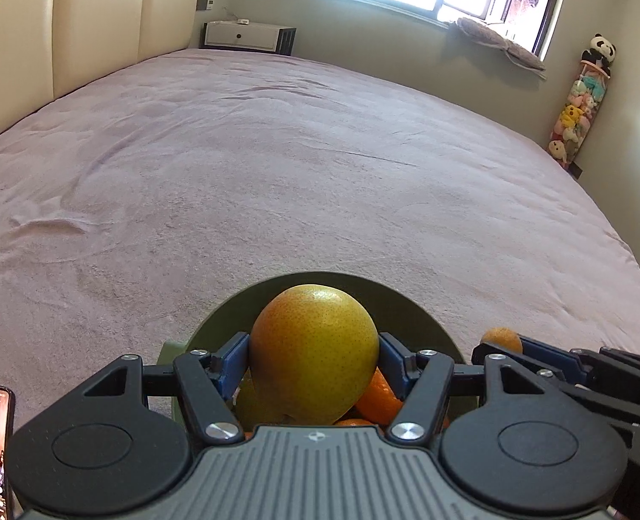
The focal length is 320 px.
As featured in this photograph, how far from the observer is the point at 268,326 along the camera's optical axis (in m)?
0.125

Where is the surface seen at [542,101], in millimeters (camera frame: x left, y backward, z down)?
(-1696, -1744, -1210)

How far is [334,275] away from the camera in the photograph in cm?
24.3

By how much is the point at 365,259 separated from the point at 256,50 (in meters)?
1.723

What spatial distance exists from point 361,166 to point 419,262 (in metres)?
0.244

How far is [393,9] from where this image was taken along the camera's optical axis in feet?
5.174

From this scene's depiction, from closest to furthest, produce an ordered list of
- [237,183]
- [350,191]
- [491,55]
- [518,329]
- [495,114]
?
[518,329] → [237,183] → [350,191] → [491,55] → [495,114]

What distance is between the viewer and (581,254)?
0.547m

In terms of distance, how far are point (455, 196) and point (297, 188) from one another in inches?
12.18

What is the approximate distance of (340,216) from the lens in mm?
434

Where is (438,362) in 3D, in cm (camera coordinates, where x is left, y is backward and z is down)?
(-3.9, -9.5, 3.4)

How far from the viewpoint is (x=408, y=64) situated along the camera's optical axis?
1811mm

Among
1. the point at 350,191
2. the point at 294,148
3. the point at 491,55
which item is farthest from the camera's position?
the point at 491,55

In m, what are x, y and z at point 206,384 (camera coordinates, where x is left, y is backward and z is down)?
(0.032, -0.080, 0.035)

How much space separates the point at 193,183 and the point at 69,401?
40.8 centimetres

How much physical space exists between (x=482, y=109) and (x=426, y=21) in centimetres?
76.3

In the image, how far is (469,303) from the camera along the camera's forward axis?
0.360 meters

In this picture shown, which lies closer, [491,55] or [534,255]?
[534,255]

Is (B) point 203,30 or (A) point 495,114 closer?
(B) point 203,30

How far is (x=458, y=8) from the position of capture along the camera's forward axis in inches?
72.60

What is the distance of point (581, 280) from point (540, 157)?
917 mm

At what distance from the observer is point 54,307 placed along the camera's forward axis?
0.232m

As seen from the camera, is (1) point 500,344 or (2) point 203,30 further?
(2) point 203,30
